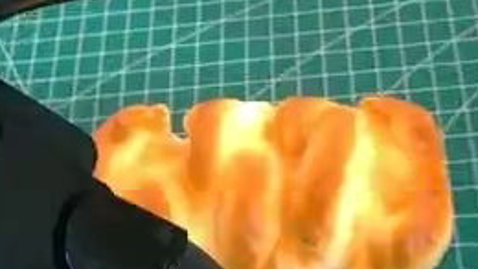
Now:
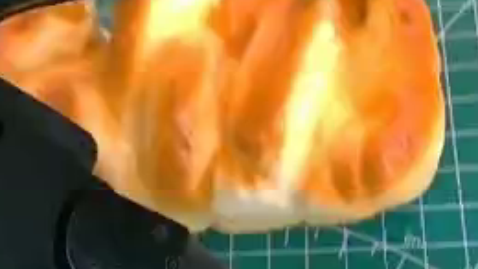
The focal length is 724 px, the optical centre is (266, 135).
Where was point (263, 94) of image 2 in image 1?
[316, 195]
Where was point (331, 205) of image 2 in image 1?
out of view
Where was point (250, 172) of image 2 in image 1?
[305, 255]
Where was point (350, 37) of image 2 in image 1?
[379, 149]
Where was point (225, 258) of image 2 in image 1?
out of view
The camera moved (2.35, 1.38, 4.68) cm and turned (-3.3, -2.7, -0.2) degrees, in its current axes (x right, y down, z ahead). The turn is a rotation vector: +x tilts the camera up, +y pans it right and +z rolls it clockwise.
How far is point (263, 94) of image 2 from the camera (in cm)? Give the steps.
Match in image 1: (316, 195)
Lens distortion: small
Without the rotation = (316, 195) rotated by (3.3, 2.7, 0.2) degrees = (350, 154)
Shift in x = 350 - 263 = 87 px
Pixels from centre = 350 - 266 = 84 px
Depth = (focal length * move right - pixels from centre * move ahead) / shift = (724 * 2.35 - 84 * 4.68) / 87 = (1701.4 - 393.12) / 87 = 1308.28 / 87 = 15.0 cm
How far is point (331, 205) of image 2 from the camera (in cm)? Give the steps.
Match in image 1: out of view, so can't triangulate
Depth ~ 15.8 cm
